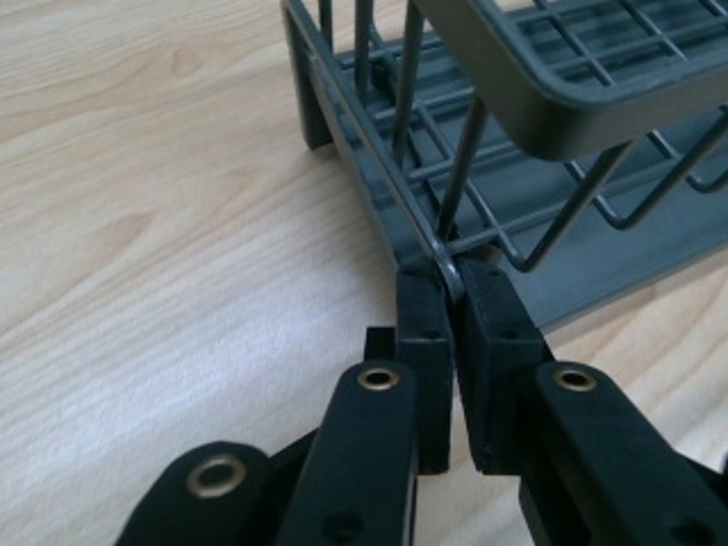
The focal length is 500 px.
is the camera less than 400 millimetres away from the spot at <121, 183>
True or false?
True.
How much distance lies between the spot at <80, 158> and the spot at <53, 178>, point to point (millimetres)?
~11 millimetres.
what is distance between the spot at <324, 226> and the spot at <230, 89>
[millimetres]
~68 millimetres.
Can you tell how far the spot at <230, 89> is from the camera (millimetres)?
~185 millimetres.
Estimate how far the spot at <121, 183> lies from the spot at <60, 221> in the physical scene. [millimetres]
~21 millimetres.
